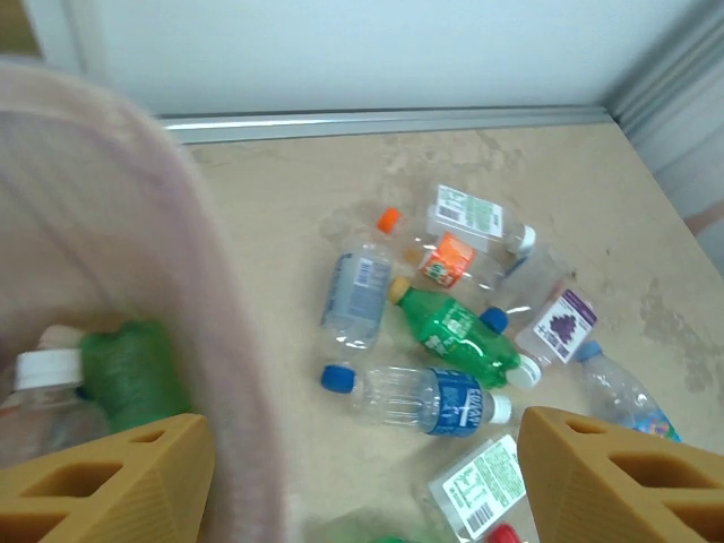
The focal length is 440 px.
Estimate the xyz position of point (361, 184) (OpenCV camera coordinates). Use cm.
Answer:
(0.5, -11.1, 58.6)

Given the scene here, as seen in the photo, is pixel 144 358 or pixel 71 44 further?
pixel 71 44

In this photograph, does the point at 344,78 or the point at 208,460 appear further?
the point at 344,78

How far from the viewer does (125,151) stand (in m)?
0.177

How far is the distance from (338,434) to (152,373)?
212 mm

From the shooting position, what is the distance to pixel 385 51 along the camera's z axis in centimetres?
63.4

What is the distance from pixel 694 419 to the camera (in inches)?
22.63

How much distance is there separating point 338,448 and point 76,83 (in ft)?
1.207

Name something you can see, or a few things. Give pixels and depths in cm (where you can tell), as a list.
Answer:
- green bottle (129, 373): 27.5 cm
- bin wall (181, 248)
- white cap (45, 371): 25.8 cm

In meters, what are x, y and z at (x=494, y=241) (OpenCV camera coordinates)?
(0.186, -0.037, 0.595)

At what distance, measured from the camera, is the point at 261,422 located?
144 mm

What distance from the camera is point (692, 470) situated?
0.214 ft

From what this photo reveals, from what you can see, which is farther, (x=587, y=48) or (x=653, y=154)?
(x=653, y=154)

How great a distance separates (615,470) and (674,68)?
986mm

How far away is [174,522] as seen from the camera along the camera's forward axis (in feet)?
0.254

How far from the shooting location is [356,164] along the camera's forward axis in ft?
1.965

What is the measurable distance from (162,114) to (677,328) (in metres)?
0.804

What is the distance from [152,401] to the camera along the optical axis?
27.8cm
